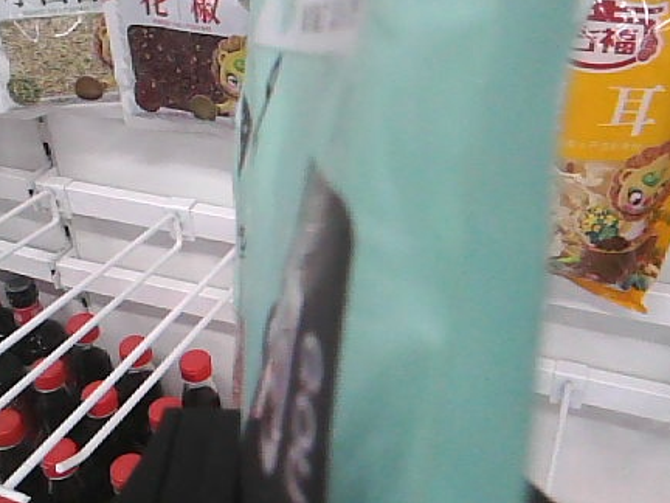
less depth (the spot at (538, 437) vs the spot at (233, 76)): the spot at (233, 76)
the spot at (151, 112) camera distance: 61 cm
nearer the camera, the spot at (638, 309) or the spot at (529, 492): the spot at (529, 492)
